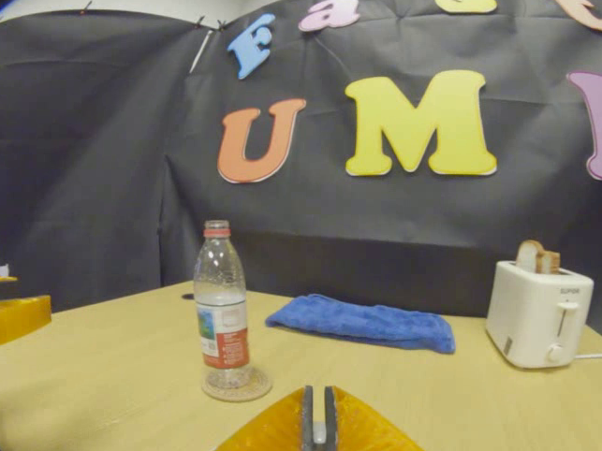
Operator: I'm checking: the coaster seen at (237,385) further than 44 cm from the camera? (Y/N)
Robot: N.
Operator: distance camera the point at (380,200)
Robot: Estimated at 69.0 cm.
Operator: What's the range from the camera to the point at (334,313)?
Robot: Close to 58.5 cm.
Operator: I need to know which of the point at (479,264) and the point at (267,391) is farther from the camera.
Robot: The farther one is the point at (479,264).
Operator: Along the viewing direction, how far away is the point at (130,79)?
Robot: Looks like 87.1 cm.
